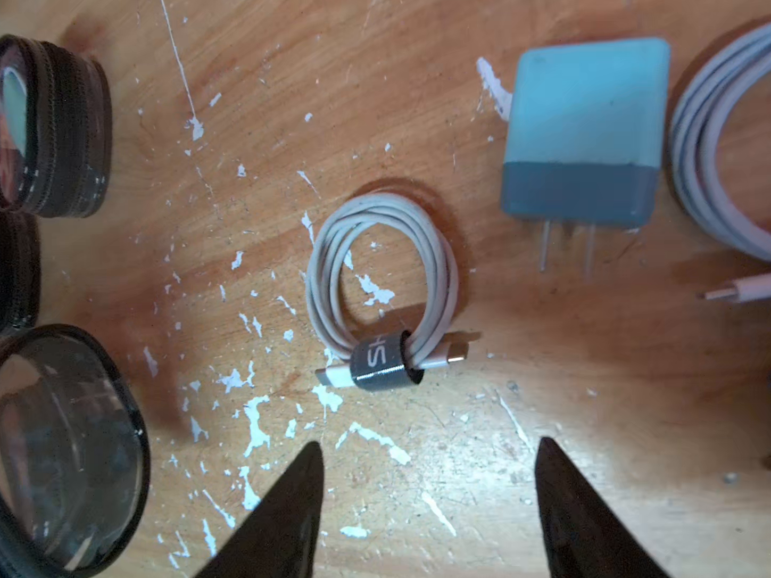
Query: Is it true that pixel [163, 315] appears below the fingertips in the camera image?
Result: No.
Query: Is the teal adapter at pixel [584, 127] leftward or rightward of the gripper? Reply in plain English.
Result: The side of the gripper that the teal adapter at pixel [584, 127] is on is the right.
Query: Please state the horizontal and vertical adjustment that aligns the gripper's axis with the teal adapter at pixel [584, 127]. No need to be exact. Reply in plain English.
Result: The sideways and vertical offset from the gripper's axis to the teal adapter at pixel [584, 127] is 4cm to the right and 7cm up.
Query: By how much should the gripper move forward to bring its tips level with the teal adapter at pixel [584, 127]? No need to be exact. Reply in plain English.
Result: The axial distance from the jaws to the teal adapter at pixel [584, 127] is 4cm.
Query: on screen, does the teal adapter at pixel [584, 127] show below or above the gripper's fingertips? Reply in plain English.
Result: The teal adapter at pixel [584, 127] appears above the gripper's fingertips in the photo.
